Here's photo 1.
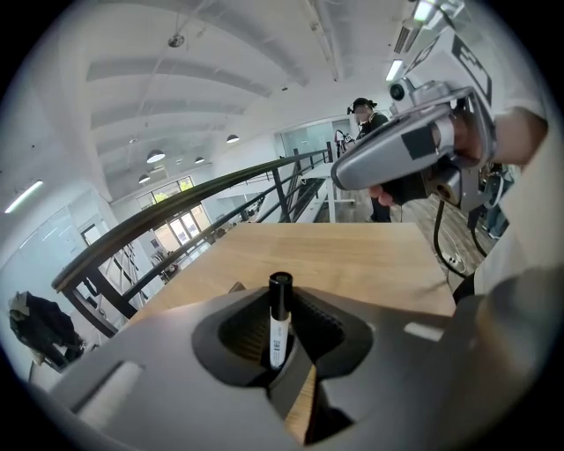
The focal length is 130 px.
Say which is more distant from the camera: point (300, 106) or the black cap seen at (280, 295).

point (300, 106)

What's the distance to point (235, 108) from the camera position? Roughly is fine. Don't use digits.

twelve feet

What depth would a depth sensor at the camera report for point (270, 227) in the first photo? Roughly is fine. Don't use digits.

two feet

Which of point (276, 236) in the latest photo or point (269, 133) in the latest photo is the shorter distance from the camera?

point (276, 236) in the latest photo

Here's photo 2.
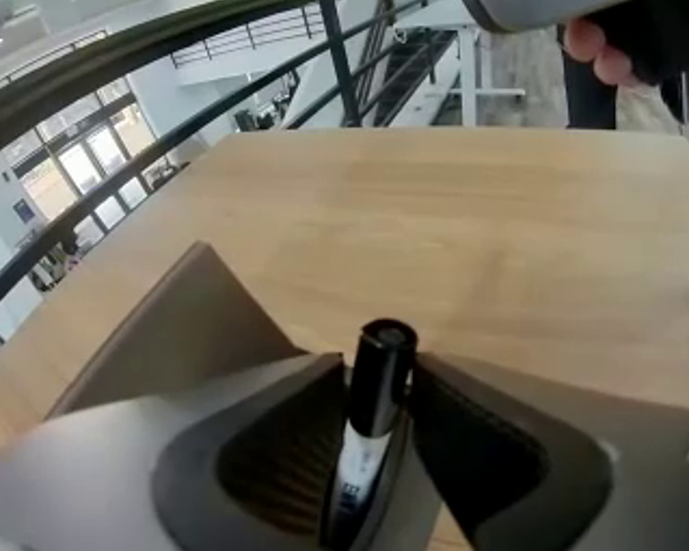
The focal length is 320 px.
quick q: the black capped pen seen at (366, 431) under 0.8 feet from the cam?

yes

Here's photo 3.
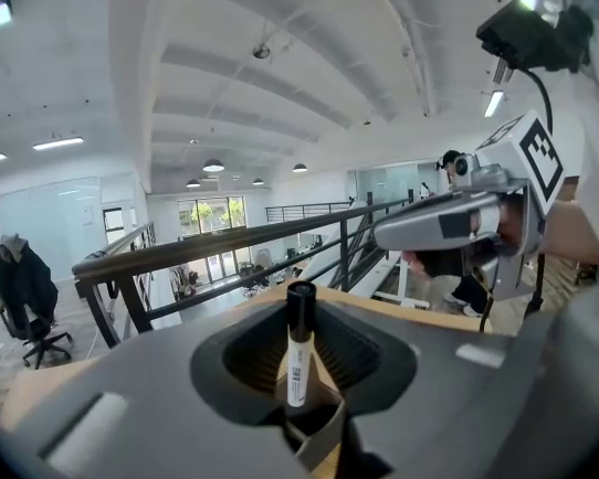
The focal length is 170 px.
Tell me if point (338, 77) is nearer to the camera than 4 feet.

no

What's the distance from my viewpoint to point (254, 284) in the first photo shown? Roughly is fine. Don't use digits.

one foot

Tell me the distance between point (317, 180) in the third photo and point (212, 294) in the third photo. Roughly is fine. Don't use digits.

eighteen feet

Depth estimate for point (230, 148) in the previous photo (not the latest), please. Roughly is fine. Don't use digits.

two feet

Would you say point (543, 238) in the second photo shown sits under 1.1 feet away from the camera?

yes

